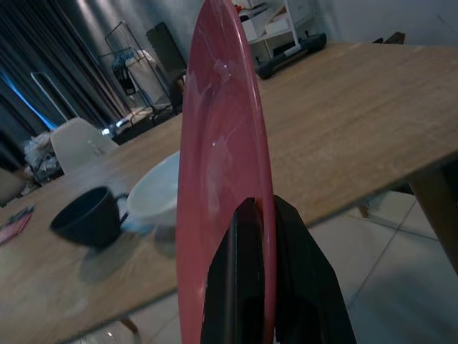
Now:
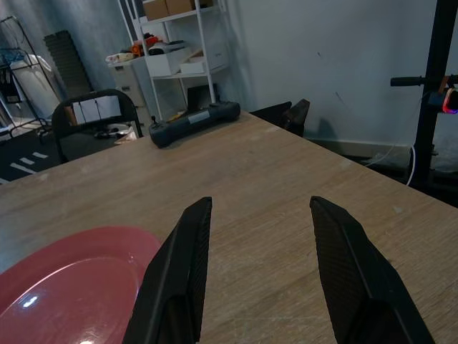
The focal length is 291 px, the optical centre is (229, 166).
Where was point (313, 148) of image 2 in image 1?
[391, 47]
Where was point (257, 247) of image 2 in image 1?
[345, 103]
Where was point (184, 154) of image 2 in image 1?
[284, 78]
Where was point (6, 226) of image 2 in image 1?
[178, 137]
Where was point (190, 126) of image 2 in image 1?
[286, 58]
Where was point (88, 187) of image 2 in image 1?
hidden
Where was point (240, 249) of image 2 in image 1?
[333, 106]
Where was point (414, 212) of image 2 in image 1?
out of view
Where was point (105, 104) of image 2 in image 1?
hidden
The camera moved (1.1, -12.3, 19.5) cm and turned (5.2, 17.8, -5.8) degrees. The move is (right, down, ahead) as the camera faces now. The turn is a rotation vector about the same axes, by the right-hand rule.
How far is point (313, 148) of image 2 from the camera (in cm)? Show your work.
Match in image 1: (391, 47)
Lens distortion: small
Without the rotation = (391, 47) rotated by (-5.2, -17.8, 5.8) degrees = (293, 98)
Shift in y = 98 - 148 = -50 px
Pixels from centre = 98 - 166 = -68 px
Depth = (focal length * move down - pixels from centre * move ahead) / shift = (291 * (-12.3) - (-68) * 19.5) / (-50) = (-3579.3 - (-1326)) / (-50) = -2253.3 / (-50) = 45.1 cm
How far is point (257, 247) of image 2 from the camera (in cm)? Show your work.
Match in image 1: (345, 103)
Lens distortion: small
Without the rotation = (345, 103) rotated by (-5.2, -17.8, 5.8) degrees = (252, 140)
Shift in y = 140 - 247 = -107 px
Pixels from centre = 140 - 166 = -26 px
Depth = (focal length * move down - pixels from centre * move ahead) / shift = (291 * (-12.3) - (-26) * 19.5) / (-107) = (-3579.3 - (-507)) / (-107) = -3072.3 / (-107) = 28.7 cm
